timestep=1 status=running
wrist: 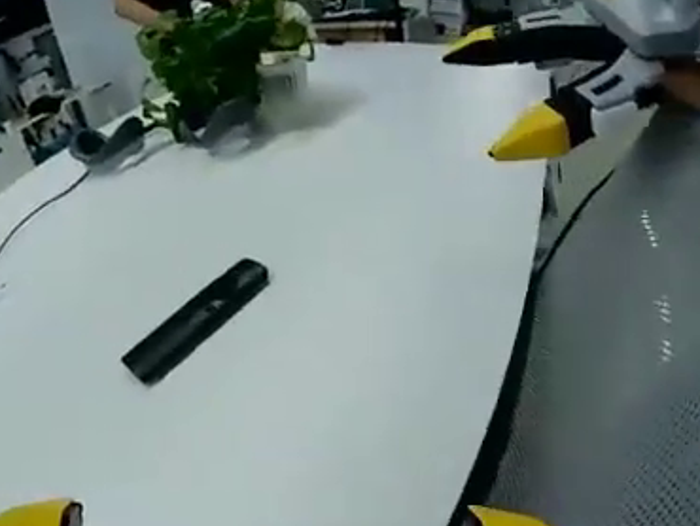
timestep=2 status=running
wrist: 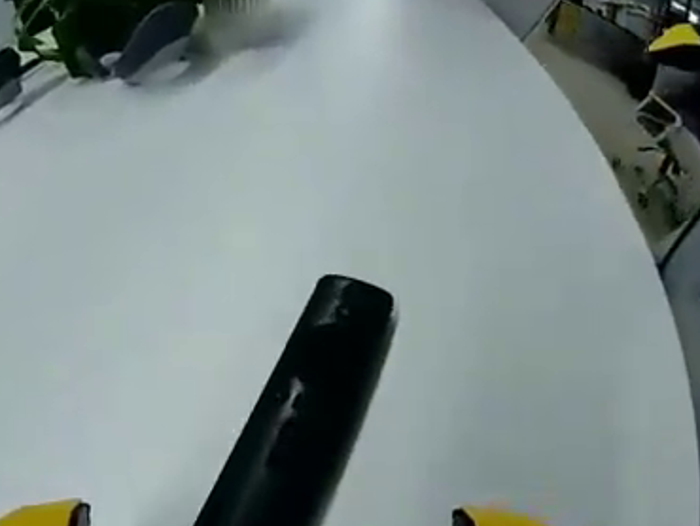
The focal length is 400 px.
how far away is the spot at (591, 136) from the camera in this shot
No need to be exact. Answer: Roughly 38 centimeters
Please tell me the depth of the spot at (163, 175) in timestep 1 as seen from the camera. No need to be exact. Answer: Roughly 59 centimeters
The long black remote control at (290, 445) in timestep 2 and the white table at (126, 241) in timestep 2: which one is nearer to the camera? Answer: The long black remote control
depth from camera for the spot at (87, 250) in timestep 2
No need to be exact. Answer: Roughly 20 centimeters
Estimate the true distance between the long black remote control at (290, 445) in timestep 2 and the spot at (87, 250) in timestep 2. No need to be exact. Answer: Roughly 17 centimeters
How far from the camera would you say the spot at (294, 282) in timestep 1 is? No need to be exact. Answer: Roughly 35 centimeters
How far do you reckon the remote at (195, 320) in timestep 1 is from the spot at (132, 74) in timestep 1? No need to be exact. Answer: Roughly 300 centimeters
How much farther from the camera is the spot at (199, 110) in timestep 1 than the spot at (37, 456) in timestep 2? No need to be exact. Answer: 52 centimeters
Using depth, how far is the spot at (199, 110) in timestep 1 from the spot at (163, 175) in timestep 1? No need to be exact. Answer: Roughly 14 centimeters
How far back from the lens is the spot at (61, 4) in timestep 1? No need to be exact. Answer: Roughly 223 centimeters
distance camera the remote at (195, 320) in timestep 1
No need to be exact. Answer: Roughly 30 centimeters
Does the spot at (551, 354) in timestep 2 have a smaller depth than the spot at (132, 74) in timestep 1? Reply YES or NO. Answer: YES
